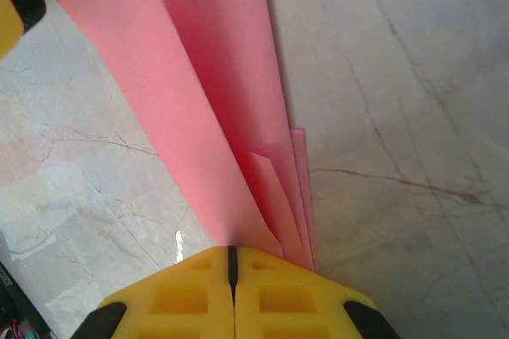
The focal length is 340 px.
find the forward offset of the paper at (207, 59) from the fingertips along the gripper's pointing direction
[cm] ~0.7 centimetres.
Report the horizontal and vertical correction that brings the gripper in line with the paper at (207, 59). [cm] Left 0.6 centimetres, up 5.5 centimetres.
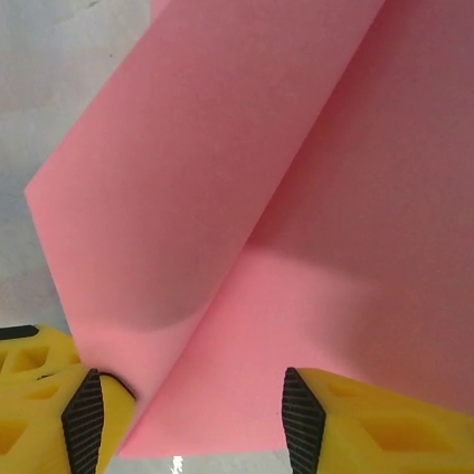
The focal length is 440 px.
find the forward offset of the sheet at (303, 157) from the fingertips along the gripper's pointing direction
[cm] ~2.3 centimetres.
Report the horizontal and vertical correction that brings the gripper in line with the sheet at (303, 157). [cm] Right 2.4 centimetres, up 4.4 centimetres.
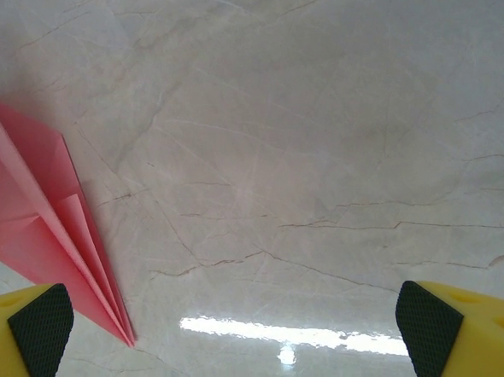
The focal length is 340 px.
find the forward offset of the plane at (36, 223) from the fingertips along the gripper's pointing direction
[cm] ~11.7 centimetres.
